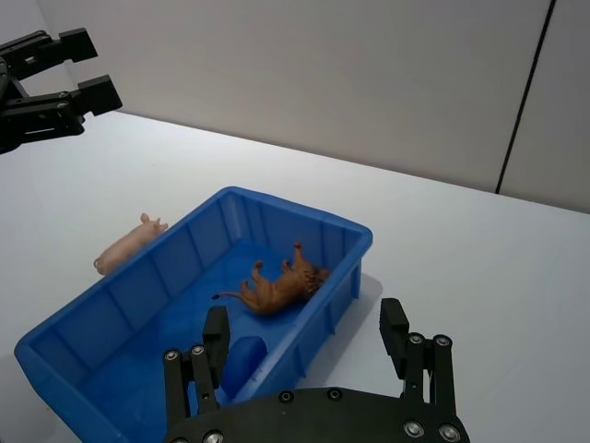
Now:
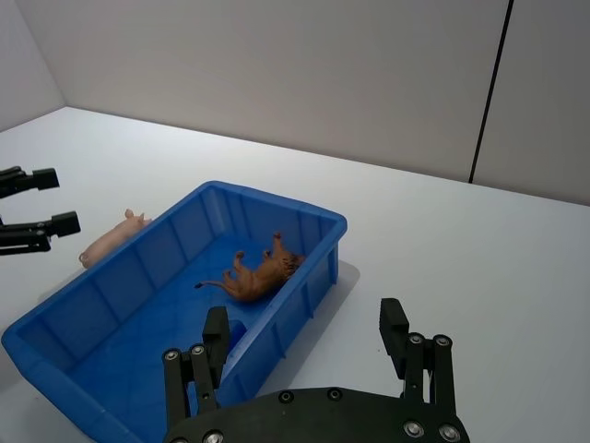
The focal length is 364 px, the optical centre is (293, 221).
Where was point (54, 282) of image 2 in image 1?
[69, 287]
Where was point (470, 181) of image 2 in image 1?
[497, 191]
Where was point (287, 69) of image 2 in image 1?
[308, 72]
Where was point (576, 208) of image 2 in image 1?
out of view
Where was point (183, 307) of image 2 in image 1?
[199, 318]
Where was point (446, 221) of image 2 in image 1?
[474, 234]
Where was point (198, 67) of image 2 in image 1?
[217, 69]
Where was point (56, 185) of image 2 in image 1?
moved
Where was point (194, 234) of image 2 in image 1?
[212, 242]
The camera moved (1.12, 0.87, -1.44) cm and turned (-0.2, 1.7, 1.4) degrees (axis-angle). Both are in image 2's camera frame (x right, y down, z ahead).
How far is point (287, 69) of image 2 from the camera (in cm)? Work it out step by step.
In image 1: (308, 72)
Lens distortion: small
Without the rotation = (308, 72) rotated by (0.2, -1.7, -1.4) degrees = (294, 70)
Parallax in x = 294 - 287 = 7 px, too small to triangulate
Estimated depth ≈ 54.1 cm
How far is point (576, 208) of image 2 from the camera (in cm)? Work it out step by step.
In image 1: out of view, so can't triangulate
Estimated depth ≈ 41.8 cm
